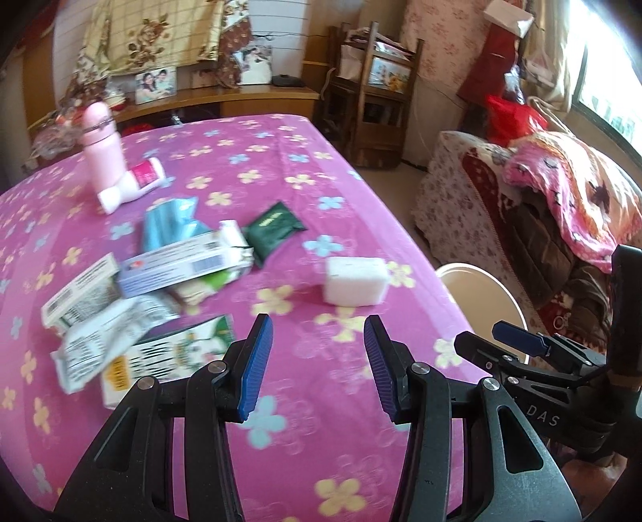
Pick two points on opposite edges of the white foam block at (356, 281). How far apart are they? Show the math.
Physical span ≈ 4.8 cm
Edge pixels: (356, 306), (358, 257)
Span in pixels = sqrt((358 - 356)^2 + (306 - 257)^2) = 49 px
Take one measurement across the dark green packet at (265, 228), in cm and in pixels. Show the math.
Physical span ≈ 3.9 cm
Edge pixels: (257, 218), (280, 244)
Span in pixels = sqrt((280 - 257)^2 + (244 - 218)^2) = 35 px
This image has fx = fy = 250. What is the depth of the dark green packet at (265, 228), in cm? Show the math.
Distance from the camera = focal length * physical span / span in pixels = 250 * 3.9 / 35 = 27.9 cm
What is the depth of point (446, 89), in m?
1.137
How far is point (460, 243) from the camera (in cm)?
79.2
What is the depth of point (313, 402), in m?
0.174
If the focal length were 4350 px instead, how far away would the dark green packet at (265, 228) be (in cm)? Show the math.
Distance from the camera = focal length * physical span / span in pixels = 4350 * 3.9 / 35 = 484.7 cm
